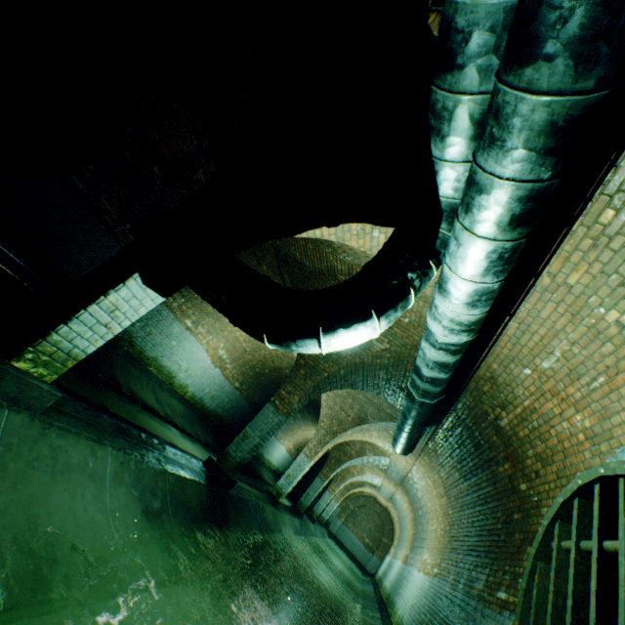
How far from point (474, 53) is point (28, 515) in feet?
14.6

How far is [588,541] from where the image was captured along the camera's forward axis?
2.46 meters

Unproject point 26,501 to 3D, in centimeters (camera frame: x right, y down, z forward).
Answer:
(-211, 139, 230)

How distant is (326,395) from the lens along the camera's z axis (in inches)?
455

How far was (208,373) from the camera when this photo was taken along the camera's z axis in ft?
40.6

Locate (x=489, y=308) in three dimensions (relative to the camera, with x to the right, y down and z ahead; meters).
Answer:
(1.82, -0.05, 3.22)

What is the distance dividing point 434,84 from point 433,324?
2375 mm

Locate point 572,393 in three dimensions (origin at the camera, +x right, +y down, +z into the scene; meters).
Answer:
(3.03, 0.94, 3.63)

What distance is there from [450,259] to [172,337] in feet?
30.6

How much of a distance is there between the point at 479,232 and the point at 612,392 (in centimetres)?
227

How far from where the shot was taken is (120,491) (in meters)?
3.35

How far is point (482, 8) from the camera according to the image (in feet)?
6.22

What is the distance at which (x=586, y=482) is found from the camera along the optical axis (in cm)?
260

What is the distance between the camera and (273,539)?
27.0ft

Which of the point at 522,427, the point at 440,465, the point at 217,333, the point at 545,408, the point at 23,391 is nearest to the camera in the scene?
the point at 23,391

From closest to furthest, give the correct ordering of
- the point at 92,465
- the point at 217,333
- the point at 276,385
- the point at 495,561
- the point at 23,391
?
the point at 23,391 → the point at 92,465 → the point at 495,561 → the point at 217,333 → the point at 276,385

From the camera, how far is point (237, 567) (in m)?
5.01

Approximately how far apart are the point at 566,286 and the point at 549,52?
2.44 metres

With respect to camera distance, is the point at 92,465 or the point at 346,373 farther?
the point at 346,373

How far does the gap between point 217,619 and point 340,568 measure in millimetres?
16602

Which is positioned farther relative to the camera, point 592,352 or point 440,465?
point 440,465

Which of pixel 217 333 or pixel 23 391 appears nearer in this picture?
pixel 23 391

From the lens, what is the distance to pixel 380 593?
14.5 meters
